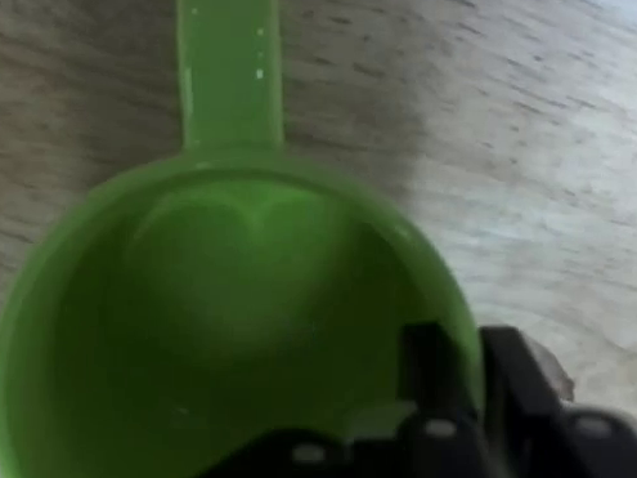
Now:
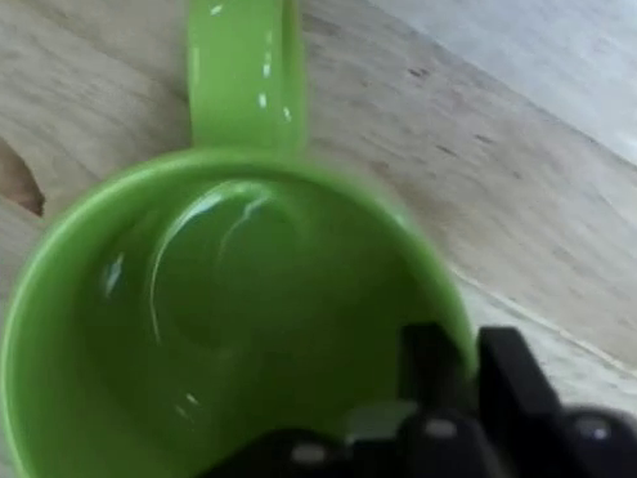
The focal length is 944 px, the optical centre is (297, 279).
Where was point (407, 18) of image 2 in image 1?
out of view
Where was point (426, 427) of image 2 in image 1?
on the gripper
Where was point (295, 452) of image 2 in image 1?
on the gripper
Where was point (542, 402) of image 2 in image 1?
on the gripper
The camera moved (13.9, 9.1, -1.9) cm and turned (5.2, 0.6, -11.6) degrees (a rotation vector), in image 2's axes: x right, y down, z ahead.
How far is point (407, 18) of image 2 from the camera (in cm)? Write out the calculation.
Same point in image 1: out of view, so can't triangulate
Depth ≈ 27.4 cm
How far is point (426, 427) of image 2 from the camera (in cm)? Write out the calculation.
Same point in image 1: it moves with the camera, so can't triangulate
Depth ≈ 12.8 cm
